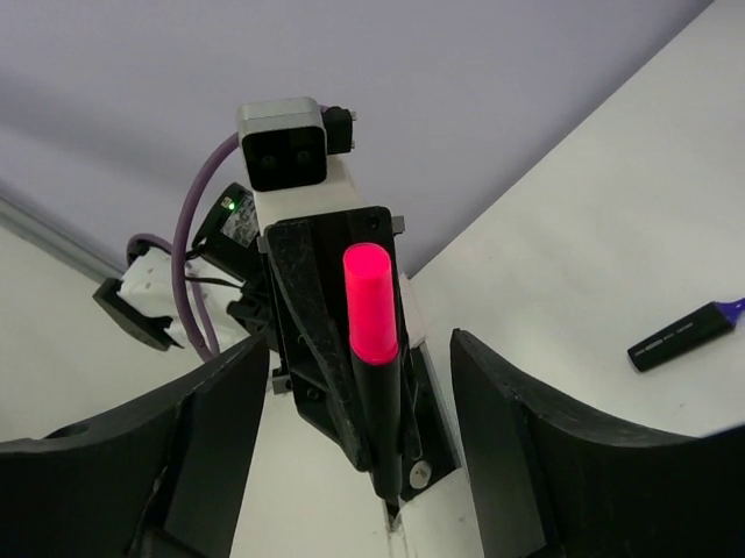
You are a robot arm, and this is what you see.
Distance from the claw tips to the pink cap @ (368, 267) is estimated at 25 mm.
